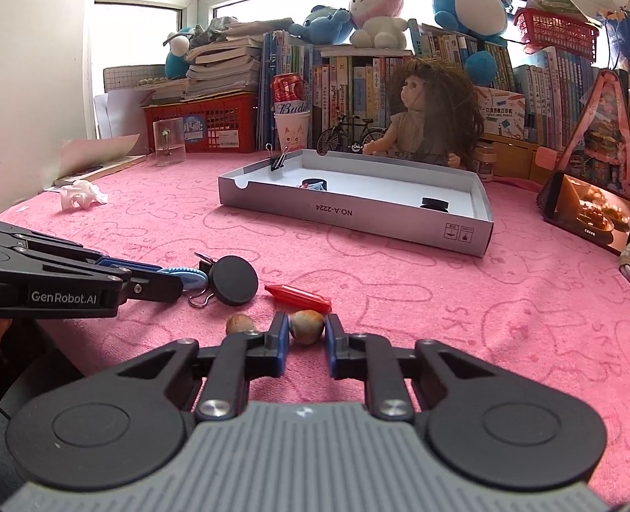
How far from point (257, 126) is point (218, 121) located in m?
0.10

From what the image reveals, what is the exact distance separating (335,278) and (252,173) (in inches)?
9.49

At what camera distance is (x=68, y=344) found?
152mm

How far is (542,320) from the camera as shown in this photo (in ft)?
0.57

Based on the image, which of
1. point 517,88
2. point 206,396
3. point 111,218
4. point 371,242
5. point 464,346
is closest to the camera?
point 206,396

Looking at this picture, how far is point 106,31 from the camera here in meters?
0.54

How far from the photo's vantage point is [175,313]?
0.615 feet

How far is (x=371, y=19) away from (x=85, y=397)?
813mm

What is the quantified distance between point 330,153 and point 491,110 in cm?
35.2

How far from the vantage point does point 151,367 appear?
7.3 centimetres

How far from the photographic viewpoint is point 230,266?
19.6 centimetres

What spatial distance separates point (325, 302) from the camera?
189 millimetres

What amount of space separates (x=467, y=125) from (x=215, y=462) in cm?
54.4

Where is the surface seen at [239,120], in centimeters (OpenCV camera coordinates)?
(-17.9, -32.4, 67.2)

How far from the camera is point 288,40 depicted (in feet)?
1.90

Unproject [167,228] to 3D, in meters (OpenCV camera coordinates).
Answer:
(-0.157, -0.028, 0.300)

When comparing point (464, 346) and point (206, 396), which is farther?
point (464, 346)

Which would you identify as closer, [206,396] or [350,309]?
[206,396]

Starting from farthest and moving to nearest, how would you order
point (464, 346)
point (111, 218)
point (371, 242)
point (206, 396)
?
point (111, 218)
point (371, 242)
point (464, 346)
point (206, 396)

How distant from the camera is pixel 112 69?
0.61 m

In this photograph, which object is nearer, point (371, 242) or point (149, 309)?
point (149, 309)

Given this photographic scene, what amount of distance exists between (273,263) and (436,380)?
0.19m

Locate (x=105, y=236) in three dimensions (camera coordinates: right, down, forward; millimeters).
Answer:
(-233, -20, 285)
